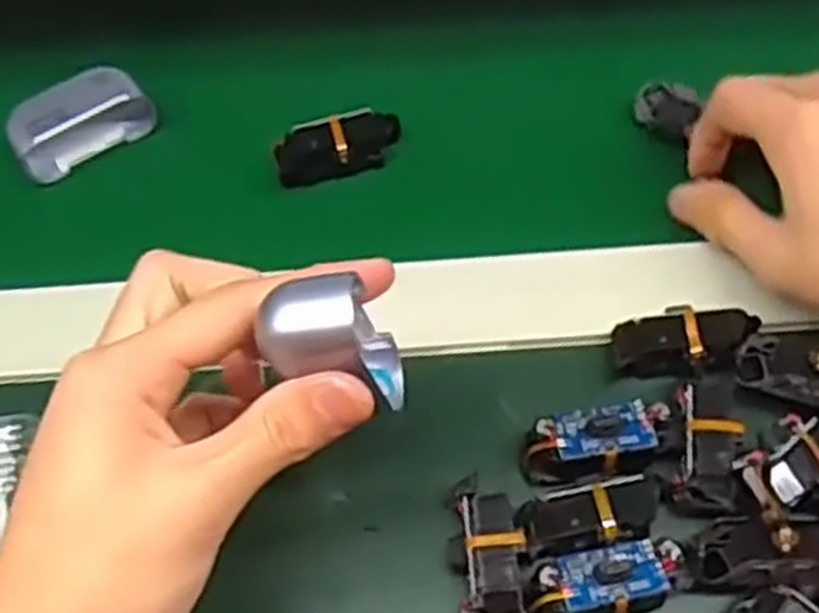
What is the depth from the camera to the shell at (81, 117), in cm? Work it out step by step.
Opposite edges: (15, 156), (142, 91)
Physical span parallel to the image plane ~ 6.2 cm
Span in the image = sqrt((142 - 15)**2 + (156 - 91)**2) = 143 px
Focal length ~ 960 px
Distance = focal length * physical span / span in the image = 960 * 6.2 / 143 = 41.6 cm
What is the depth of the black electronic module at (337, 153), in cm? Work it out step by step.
Opposite edges: (274, 161), (402, 130)
Physical span parallel to the image plane ~ 5.6 cm
Span in the image = sqrt((402 - 274)**2 + (161 - 130)**2) = 132 px
Distance = focal length * physical span / span in the image = 960 * 5.6 / 132 = 40.7 cm
